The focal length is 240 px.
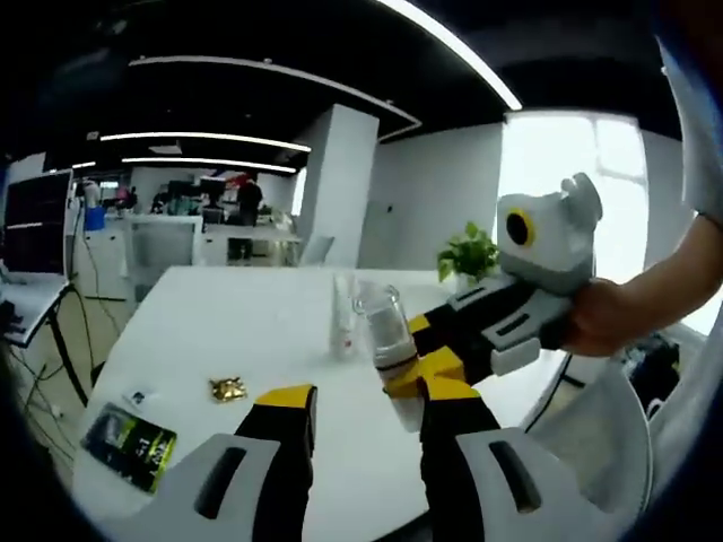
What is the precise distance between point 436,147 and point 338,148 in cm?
137.7

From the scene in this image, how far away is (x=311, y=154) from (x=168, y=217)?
2634 millimetres

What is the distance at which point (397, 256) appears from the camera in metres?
3.58

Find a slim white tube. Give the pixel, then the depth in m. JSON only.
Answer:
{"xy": [342, 320], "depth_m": 0.467}

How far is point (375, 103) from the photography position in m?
2.63

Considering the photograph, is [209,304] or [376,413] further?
[209,304]

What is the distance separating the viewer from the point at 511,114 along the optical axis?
200.7 centimetres

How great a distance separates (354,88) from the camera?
2355 mm

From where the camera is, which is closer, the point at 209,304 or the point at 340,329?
the point at 340,329

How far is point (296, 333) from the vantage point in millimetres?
573

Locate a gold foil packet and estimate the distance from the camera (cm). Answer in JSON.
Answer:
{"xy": [227, 391], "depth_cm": 31.6}

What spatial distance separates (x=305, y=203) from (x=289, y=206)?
3.02 m

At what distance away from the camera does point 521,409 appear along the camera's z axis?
0.35 metres

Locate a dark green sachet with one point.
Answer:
(131, 435)

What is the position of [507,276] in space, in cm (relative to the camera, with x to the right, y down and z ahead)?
(11.6, 0.4, 17.2)

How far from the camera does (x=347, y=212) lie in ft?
10.05

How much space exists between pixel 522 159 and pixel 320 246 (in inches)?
91.96

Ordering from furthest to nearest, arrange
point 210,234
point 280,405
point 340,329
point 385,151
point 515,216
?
1. point 385,151
2. point 210,234
3. point 340,329
4. point 515,216
5. point 280,405

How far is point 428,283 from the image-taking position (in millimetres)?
1345

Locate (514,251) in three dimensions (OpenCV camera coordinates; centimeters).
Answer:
(10.8, -1.4, 15.0)
